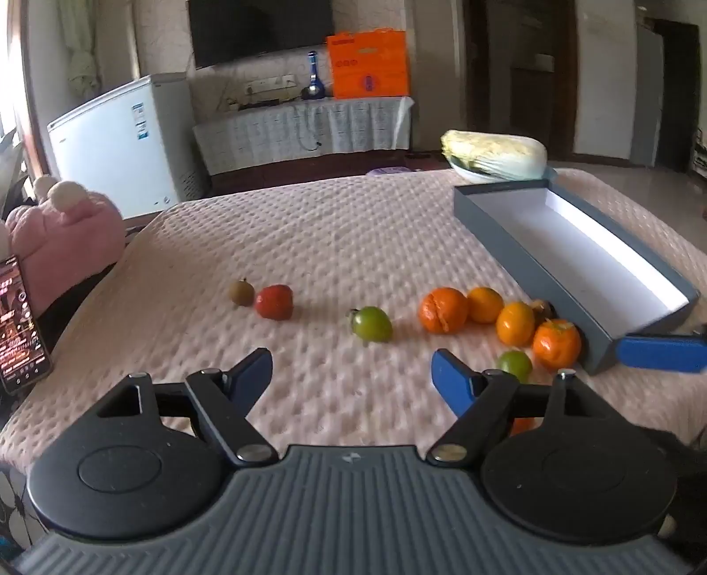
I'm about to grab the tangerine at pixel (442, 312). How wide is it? roughly 4.0 cm
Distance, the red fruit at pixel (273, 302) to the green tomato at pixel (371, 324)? roughly 8.9 cm
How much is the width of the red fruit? roughly 3.4 cm
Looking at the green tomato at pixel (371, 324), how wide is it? roughly 3.1 cm
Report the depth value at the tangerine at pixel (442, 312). roughly 25.1 cm
